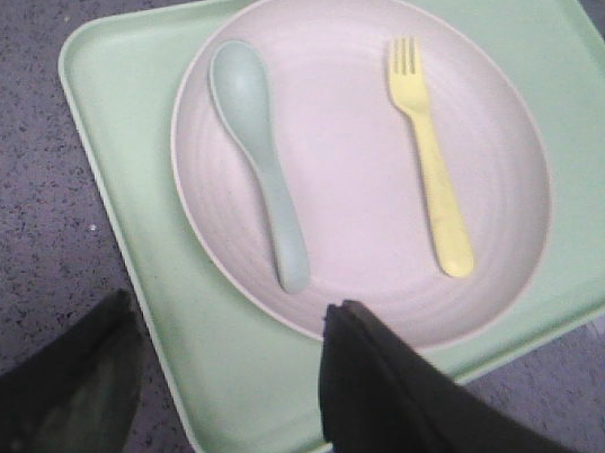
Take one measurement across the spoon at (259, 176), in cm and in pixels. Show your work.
Real size ≈ 14.7 cm
Opposite edges: (229, 41), (285, 290)
Size in pixels = sqrt((285 - 229)^2 + (290 - 41)^2) = 255 px
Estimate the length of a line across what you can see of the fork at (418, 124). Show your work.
Real size ≈ 16.2 cm
Opposite edges: (396, 38), (458, 276)
Size in pixels = sqrt((458 - 396)^2 + (276 - 38)^2) = 246 px
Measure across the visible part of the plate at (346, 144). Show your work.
Real size ≈ 22.2 cm
Opposite edges: (171, 147), (549, 184)
Size in pixels = sqrt((549 - 171)^2 + (184 - 147)^2) = 380 px
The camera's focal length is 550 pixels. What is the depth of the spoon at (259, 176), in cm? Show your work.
Depth = focal length * real size / size in pixels = 550 * 14.7 / 255 = 31.7 cm
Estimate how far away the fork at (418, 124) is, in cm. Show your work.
Depth = focal length * real size / size in pixels = 550 * 16.2 / 246 = 36.2 cm
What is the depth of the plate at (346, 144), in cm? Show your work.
Depth = focal length * real size / size in pixels = 550 * 22.2 / 380 = 32.1 cm
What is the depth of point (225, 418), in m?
0.27
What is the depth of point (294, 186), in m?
0.32
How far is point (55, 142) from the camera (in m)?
0.30
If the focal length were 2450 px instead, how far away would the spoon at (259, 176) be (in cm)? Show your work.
Depth = focal length * real size / size in pixels = 2450 * 14.7 / 255 = 141.2 cm
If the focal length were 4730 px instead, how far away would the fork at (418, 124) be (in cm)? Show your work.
Depth = focal length * real size / size in pixels = 4730 * 16.2 / 246 = 311.5 cm
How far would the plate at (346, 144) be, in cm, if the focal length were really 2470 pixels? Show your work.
Depth = focal length * real size / size in pixels = 2470 * 22.2 / 380 = 144.3 cm
